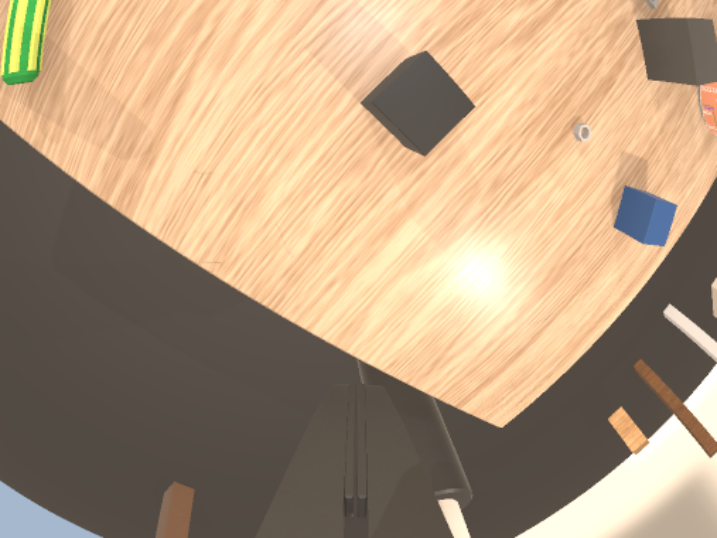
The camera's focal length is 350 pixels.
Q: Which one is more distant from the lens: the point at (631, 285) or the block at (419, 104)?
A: That's the point at (631, 285).
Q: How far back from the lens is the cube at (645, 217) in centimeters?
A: About 16.3 centimetres from the camera.
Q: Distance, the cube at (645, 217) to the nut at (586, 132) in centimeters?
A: About 6.8 centimetres, straight-line.
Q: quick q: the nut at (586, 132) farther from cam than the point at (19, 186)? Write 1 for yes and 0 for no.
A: 0
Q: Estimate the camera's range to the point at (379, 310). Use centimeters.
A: Somewhere near 19.3 centimetres.
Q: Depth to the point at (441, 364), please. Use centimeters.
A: Approximately 22.0 centimetres.
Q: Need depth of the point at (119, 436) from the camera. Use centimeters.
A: Roughly 133.6 centimetres.
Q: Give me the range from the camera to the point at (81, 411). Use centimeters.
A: Around 123.4 centimetres.
